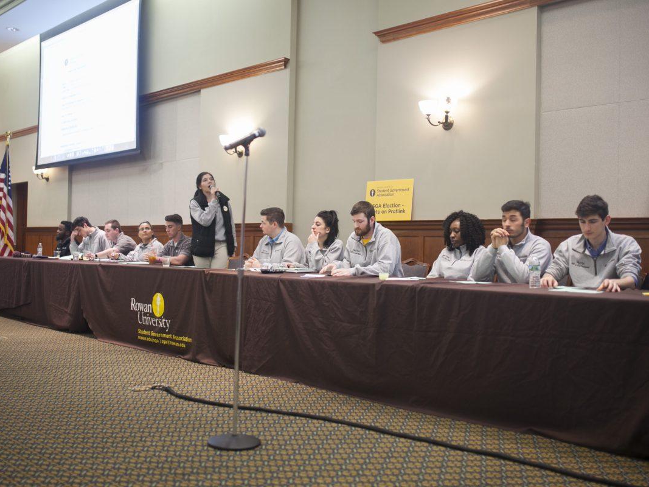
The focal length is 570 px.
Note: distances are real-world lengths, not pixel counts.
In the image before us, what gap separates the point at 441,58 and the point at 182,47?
3910mm

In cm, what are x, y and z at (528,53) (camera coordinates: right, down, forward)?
(162, -150, 458)

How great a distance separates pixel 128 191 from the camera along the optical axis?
830cm

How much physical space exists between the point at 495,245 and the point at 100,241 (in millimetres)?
5124

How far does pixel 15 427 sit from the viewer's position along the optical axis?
2458 mm

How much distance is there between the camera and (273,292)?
338cm

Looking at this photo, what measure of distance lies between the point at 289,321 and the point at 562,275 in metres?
1.59

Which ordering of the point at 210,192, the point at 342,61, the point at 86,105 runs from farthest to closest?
the point at 86,105, the point at 342,61, the point at 210,192

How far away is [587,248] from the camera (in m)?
3.19

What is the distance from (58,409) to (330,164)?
388 cm

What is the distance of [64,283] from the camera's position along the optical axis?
508 cm

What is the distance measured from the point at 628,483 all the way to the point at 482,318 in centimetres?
82

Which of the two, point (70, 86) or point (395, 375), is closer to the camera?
point (395, 375)

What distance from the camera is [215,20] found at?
7.08 m

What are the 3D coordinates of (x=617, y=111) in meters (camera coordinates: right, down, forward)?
(2.14, -0.97, 4.24)

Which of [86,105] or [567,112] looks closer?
[567,112]

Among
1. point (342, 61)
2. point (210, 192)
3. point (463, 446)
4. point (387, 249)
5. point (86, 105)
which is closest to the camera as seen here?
point (463, 446)

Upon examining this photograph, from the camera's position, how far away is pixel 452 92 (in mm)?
4972

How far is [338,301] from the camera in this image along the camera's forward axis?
305 centimetres

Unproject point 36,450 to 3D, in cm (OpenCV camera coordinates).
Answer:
(-111, 80, 218)

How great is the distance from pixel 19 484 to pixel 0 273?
15.9 feet

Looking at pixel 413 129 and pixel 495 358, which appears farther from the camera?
pixel 413 129

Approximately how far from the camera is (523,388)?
242 centimetres
